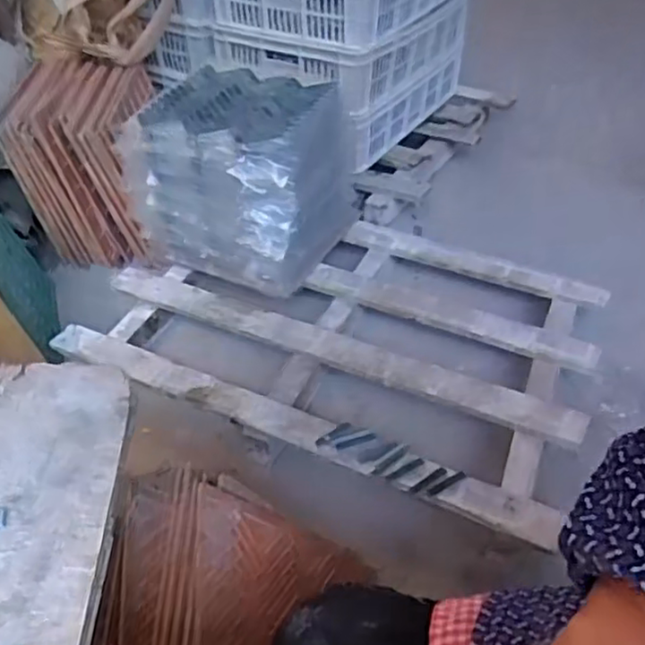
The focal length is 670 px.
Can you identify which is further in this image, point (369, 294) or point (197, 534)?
point (369, 294)

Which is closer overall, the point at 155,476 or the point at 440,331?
the point at 155,476

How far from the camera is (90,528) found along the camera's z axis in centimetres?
46.6

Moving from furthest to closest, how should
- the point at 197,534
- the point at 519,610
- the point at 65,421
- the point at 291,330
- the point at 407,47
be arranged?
the point at 407,47, the point at 291,330, the point at 197,534, the point at 65,421, the point at 519,610

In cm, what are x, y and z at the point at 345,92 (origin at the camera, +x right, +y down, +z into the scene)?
(5.5, -55.5, 161.2)

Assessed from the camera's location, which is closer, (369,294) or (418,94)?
(369,294)

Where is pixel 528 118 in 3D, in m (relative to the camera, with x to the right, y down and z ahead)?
(0.697, -0.688, 2.251)

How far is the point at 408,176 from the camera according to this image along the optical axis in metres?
1.790

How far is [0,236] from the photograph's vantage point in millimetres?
1252

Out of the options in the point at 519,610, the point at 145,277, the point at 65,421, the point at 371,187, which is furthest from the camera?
the point at 371,187

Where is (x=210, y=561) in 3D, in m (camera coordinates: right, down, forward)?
(-0.113, 0.242, 0.677)

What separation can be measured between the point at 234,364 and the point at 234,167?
359 mm

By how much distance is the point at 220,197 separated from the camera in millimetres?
1181

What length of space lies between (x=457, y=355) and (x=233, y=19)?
1.166 meters

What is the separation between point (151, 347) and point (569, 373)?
0.781 metres

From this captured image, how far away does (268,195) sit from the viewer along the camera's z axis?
3.745ft

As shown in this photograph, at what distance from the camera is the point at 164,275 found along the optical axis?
4.468ft

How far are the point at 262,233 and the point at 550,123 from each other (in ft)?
4.897

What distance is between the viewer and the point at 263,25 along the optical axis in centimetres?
179.4

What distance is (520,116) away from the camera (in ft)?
7.377

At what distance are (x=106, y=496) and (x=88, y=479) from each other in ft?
0.069

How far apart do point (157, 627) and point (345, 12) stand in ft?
4.899

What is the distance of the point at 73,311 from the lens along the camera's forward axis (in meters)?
1.421
